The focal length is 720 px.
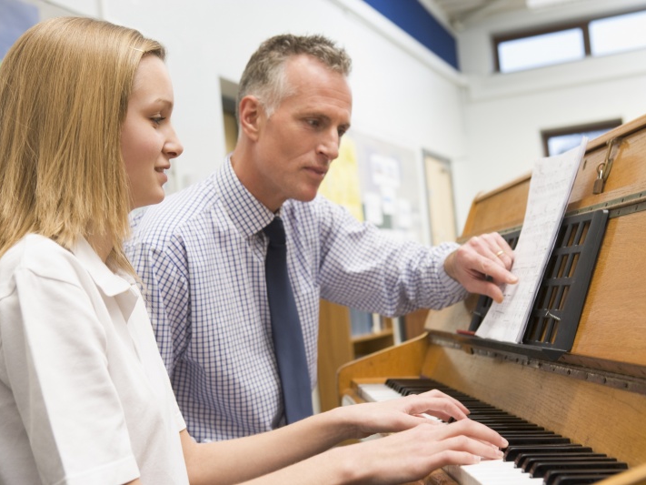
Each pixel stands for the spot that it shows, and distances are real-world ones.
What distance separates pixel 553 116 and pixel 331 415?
7033 millimetres

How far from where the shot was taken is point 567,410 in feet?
3.89

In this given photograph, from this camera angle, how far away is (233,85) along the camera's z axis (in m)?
3.62

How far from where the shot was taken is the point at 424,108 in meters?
6.77

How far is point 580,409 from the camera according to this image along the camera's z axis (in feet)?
3.77

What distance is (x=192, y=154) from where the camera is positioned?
3.14 metres

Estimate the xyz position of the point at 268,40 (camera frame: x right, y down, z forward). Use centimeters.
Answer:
(-16, -58, 205)

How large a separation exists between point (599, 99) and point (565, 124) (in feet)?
1.34

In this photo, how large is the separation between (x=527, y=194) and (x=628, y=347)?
79 cm

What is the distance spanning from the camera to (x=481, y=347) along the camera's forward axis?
1639mm

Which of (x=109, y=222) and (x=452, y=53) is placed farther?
(x=452, y=53)

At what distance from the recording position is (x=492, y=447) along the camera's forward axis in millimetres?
1029

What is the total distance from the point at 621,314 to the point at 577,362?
125mm

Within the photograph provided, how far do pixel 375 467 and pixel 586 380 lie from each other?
42 cm

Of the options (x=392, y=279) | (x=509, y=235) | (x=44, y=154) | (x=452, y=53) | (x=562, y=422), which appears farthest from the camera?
(x=452, y=53)

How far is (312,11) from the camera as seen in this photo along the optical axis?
4587 millimetres

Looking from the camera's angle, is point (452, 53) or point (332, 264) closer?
point (332, 264)

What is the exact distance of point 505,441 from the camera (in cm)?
105

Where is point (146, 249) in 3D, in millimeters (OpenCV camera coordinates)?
(-410, 17, 1675)

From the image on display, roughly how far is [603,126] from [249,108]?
645 centimetres

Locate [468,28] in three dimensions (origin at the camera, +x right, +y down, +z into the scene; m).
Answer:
(1.64, -2.40, 8.06)

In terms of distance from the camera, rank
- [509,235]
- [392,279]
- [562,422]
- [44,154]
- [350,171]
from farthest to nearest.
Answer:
[350,171], [392,279], [509,235], [562,422], [44,154]
